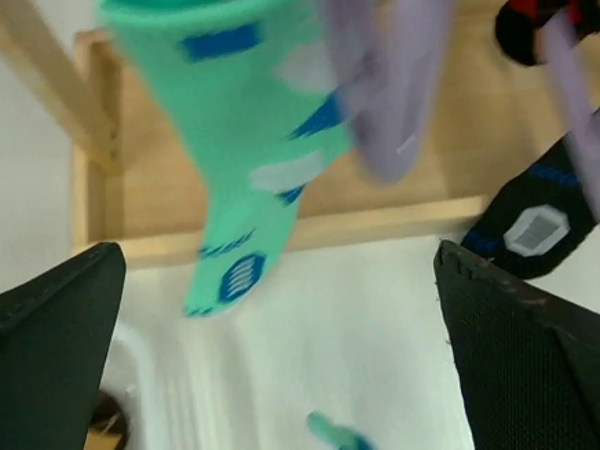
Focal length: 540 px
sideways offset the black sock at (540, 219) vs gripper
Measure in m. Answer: 0.220 meters to the right
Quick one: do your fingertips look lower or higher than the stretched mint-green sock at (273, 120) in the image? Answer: lower
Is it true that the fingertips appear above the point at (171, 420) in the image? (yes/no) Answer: yes
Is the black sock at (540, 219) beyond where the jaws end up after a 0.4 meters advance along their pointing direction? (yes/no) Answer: no
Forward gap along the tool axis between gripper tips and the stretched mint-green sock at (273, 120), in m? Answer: 0.089 meters
